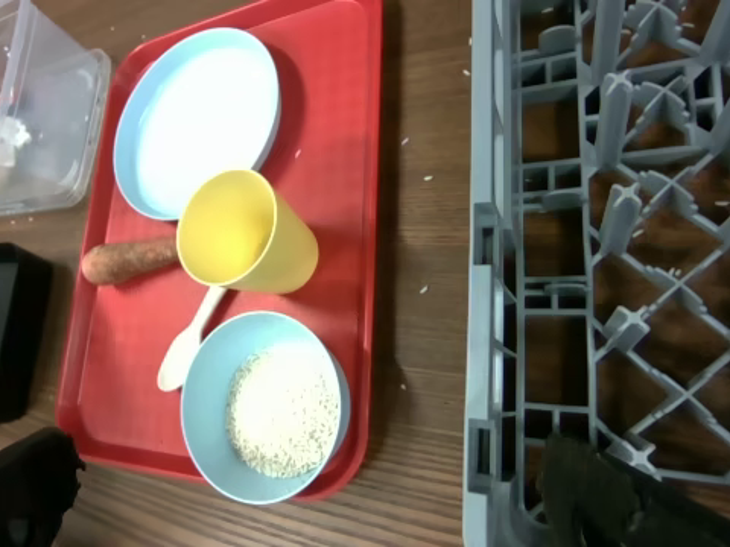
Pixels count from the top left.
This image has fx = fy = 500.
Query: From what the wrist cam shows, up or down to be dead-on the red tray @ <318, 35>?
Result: Up
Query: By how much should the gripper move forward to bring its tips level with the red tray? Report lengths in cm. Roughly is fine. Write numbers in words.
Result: Thirty-nine centimetres
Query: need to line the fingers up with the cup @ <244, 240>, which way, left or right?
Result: Left
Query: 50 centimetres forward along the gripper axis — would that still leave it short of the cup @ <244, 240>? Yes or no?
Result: No
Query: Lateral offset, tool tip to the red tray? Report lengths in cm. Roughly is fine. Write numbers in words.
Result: Right one centimetre
